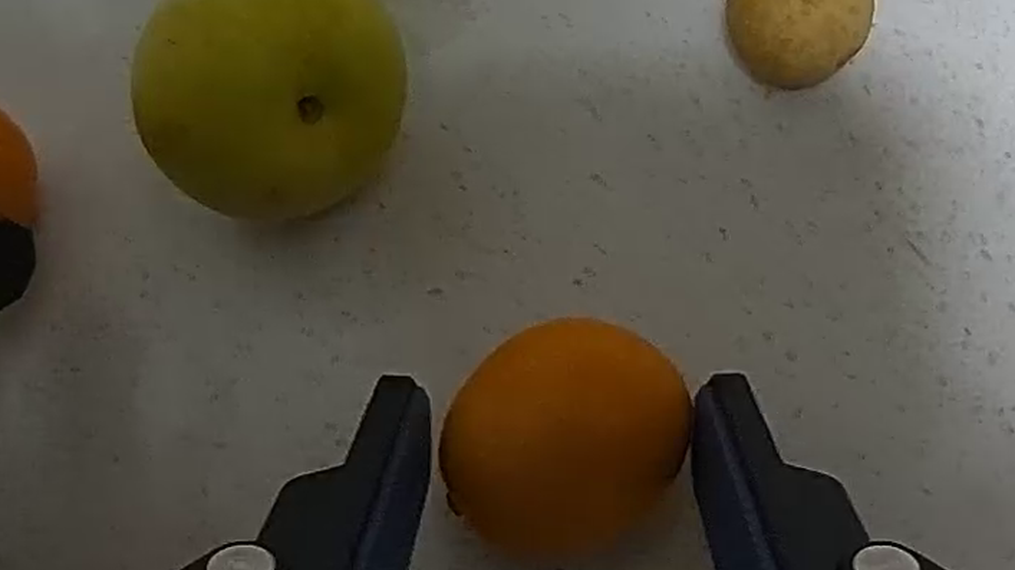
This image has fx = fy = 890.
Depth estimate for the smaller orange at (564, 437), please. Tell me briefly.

In this image, the depth of the smaller orange at (564, 437) is roughly 10.9 cm.

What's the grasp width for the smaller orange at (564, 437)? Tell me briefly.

To fit around the smaller orange at (564, 437), the fingers should spread 3.5 cm.

